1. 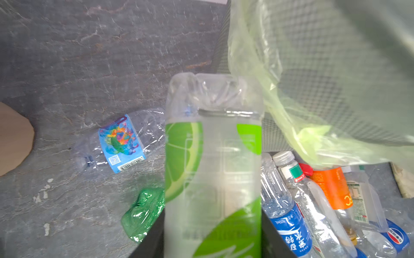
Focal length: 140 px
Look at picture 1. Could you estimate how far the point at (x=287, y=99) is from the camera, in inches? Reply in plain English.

Measured from the camera, the point at (x=287, y=99) is 3.9 inches away.

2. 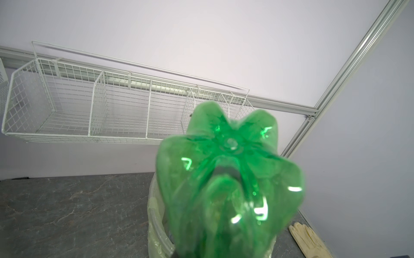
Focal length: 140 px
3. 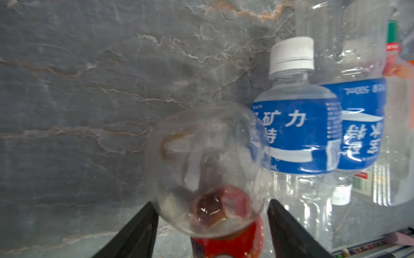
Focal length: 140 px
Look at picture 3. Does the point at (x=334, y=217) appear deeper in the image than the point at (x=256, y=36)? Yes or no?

yes

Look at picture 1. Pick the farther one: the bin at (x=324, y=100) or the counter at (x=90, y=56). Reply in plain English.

Of the bin at (x=324, y=100) and the counter at (x=90, y=56), the one with the larger depth is the counter.

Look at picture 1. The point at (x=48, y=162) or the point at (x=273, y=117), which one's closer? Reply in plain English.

Between the point at (x=273, y=117) and the point at (x=48, y=162), the one closer to the camera is the point at (x=273, y=117).

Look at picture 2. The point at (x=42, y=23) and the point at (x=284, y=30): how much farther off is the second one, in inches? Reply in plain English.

The depth gap between the point at (x=42, y=23) and the farther point at (x=284, y=30) is 6.2 inches.

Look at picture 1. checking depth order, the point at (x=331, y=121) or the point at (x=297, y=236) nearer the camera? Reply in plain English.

In the comparison between the point at (x=331, y=121) and the point at (x=297, y=236), the closer to the camera is the point at (x=331, y=121).

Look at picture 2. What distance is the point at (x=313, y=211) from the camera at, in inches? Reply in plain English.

The point at (x=313, y=211) is at a depth of 28.3 inches.

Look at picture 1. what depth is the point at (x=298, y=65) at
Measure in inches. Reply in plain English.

The camera sees the point at (x=298, y=65) at a depth of 3.2 inches.

